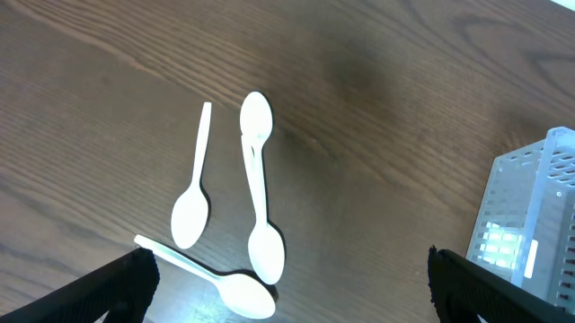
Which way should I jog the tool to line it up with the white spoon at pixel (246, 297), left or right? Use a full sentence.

The side of the gripper that the white spoon at pixel (246, 297) is on is the left.

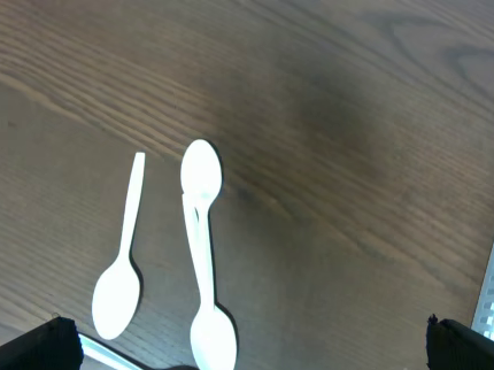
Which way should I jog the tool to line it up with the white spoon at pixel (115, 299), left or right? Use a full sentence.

The side of the gripper that the white spoon at pixel (115, 299) is on is the left.

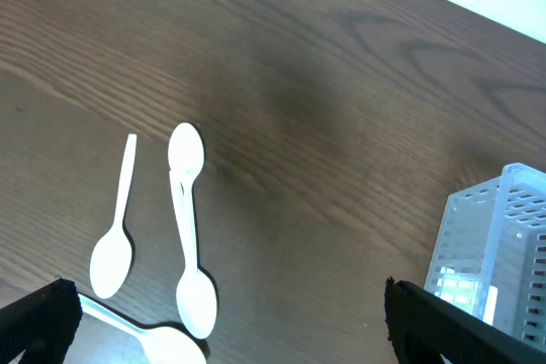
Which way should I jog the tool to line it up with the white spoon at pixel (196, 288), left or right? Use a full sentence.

The side of the gripper that the white spoon at pixel (196, 288) is on is the left.

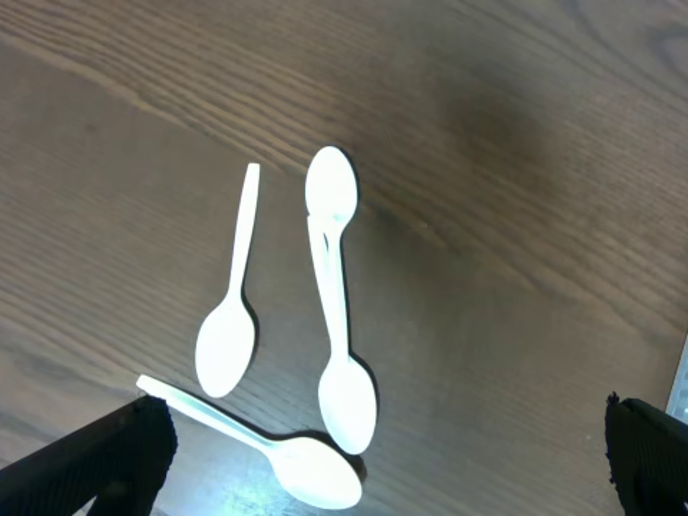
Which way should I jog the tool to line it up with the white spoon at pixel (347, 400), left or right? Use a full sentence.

The side of the gripper that the white spoon at pixel (347, 400) is on is the left.

